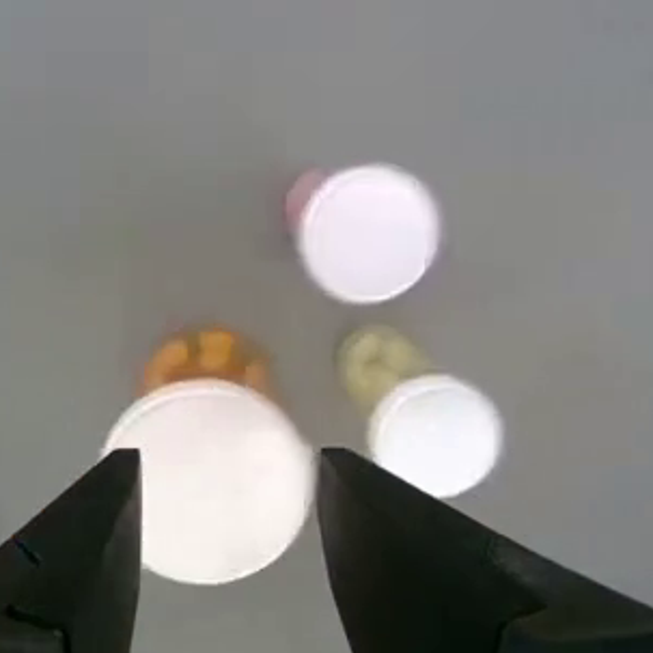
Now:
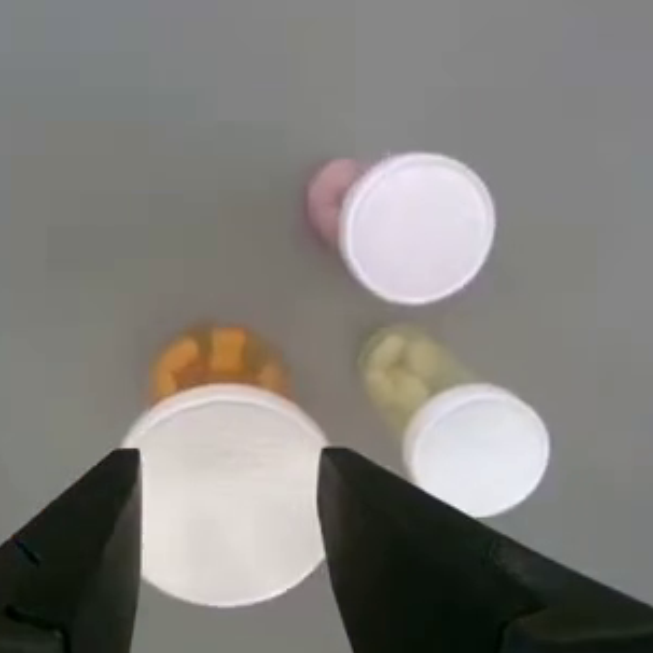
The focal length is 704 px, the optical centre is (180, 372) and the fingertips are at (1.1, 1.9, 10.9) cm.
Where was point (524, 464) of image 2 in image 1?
[480, 447]
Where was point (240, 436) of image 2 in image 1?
[222, 427]
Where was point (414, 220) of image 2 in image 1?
[366, 227]
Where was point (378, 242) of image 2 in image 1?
[333, 247]
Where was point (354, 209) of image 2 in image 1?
[310, 218]
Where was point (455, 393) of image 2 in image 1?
[416, 383]
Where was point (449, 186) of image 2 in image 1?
[397, 196]
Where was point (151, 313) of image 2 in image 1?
[143, 316]
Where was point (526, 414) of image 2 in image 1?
[482, 403]
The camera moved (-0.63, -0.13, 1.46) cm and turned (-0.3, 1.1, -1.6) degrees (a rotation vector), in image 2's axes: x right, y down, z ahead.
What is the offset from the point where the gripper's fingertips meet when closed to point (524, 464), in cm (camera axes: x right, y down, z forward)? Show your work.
Match in image 1: (480, 447)
Lens distortion: small
With the camera's turn undone = (480, 447) rotated by (0.3, -1.1, 1.6) degrees = (462, 451)
Disparity in x = 462 - 524 = -62 px
Pixels from centre = 462 - 180 = 282 px
Depth = (focal length * move right - pixels from centre * move ahead) / disparity = (704 * (-0.63) - 282 * 1.46) / (-62) = (-443.52 - 411.72) / (-62) = -855.24 / (-62) = 13.8 cm
Right of the camera = (x - centre x) * depth / focal length = (524 - 180) * 13.8 / 704 = 6.7 cm
Down from the camera = (y - centre y) * depth / focal length = (464 - 372) * 13.8 / 704 = 1.8 cm
Offset = (right, down, depth) - fingertips = (6.7, 1.8, 13.8) - (1.1, 1.9, 10.9) = (5.6, -0.1, 2.9) cm
Between the fingers? no
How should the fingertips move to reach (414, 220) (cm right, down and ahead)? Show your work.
Match in image 1: (366, 227)
Lens distortion: small
With the camera's turn undone = (366, 227) rotated by (0.3, -1.1, 1.6) degrees = (356, 229)
Disparity in x = 356 - 414 = -58 px
Pixels from centre = 356 - 180 = 176 px
Depth = (focal length * move right - pixels from centre * move ahead) / disparity = (704 * (-0.63) - 176 * 1.46) / (-58) = (-443.52 - 256.96) / (-58) = -700.48 / (-58) = 12.1 cm
Right of the camera = (x - centre x) * depth / focal length = (414 - 180) * 12.1 / 704 = 4.0 cm
Down from the camera = (y - centre y) * depth / focal length = (220 - 372) * 12.1 / 704 = -2.6 cm
Offset = (right, down, depth) - fingertips = (4.0, -2.6, 12.1) - (1.1, 1.9, 10.9) = (2.9, -4.5, 1.2) cm
Between the fingers? no
